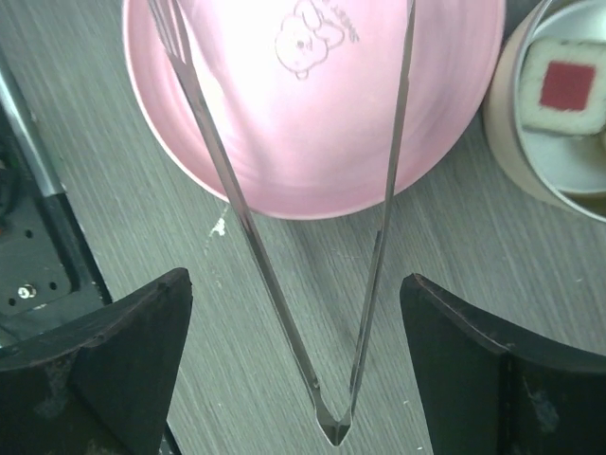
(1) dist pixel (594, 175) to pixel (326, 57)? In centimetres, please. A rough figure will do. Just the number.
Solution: 16
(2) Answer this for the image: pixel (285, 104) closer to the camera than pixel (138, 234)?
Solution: yes
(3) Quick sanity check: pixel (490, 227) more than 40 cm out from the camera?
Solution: no
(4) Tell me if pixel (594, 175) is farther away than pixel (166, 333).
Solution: yes
